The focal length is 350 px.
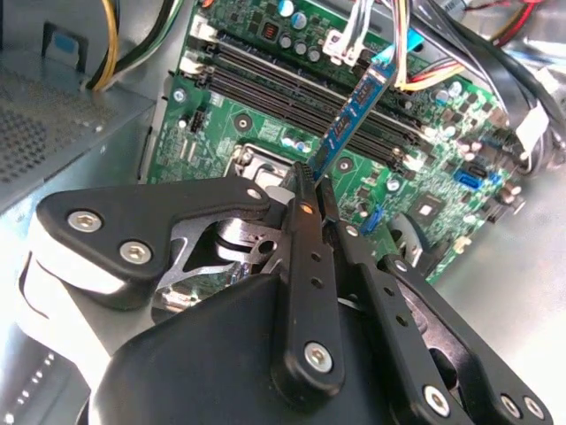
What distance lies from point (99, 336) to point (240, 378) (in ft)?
0.09

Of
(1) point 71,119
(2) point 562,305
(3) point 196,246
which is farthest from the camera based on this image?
(2) point 562,305

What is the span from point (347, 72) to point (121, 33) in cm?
14.2

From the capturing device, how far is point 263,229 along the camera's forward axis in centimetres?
11.7

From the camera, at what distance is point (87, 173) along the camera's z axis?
16.3cm

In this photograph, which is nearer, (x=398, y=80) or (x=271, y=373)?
(x=271, y=373)

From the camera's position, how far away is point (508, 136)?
22.8 centimetres

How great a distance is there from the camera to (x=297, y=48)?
19.7 cm

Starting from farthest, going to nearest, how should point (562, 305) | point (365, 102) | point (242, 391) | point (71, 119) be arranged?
1. point (562, 305)
2. point (71, 119)
3. point (365, 102)
4. point (242, 391)

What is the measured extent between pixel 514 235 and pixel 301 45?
7.51 inches

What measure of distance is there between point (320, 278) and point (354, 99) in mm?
96

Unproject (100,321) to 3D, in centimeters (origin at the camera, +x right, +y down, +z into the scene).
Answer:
(-3.6, 2.2, 6.9)

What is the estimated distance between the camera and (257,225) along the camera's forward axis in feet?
0.38

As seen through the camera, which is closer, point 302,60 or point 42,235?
point 42,235

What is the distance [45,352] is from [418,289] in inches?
8.11

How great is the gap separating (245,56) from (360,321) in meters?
0.16

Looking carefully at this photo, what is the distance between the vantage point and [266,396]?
0.06m

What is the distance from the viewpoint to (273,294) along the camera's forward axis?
0.09 meters

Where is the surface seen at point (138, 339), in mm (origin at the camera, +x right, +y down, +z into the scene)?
(-25, 23, 62)

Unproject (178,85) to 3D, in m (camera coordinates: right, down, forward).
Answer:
(-0.066, -0.079, 0.221)

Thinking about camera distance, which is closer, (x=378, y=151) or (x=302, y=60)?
(x=302, y=60)

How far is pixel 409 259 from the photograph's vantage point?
204 mm

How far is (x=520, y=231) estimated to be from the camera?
0.771 ft
